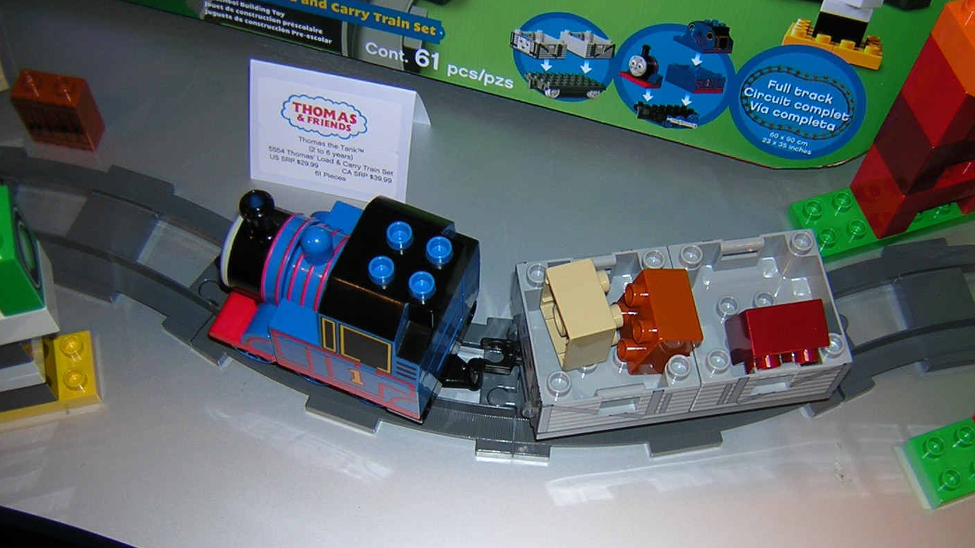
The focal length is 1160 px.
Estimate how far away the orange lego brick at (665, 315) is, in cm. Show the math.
Endpoints: (659, 268), (659, 374)
Real size ≈ 4.3 cm
Apparent size = 374 - 268 = 106 px
Distance = focal length × real size / apparent size = 1160 × 4.3 / 106 = 47.1 cm
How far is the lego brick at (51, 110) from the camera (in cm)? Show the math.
Endpoints: (15, 109), (98, 109)
Real size ≈ 4.0 cm
Apparent size = 98 - 15 = 83 px
Distance = focal length × real size / apparent size = 1160 × 4.0 / 83 = 55.9 cm
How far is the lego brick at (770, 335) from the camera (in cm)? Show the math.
Endpoints: (728, 344), (828, 331)
Real size ≈ 4.2 cm
Apparent size = √((828 - 728)² + (344 - 331)²) = 101 px
Distance = focal length × real size / apparent size = 1160 × 4.2 / 101 = 48.2 cm
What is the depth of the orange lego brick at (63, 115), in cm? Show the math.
Endpoints: (15, 110), (99, 110)
Real size ≈ 4.0 cm
Apparent size = 99 - 15 = 84 px
Distance = focal length × real size / apparent size = 1160 × 4.0 / 84 = 55.2 cm
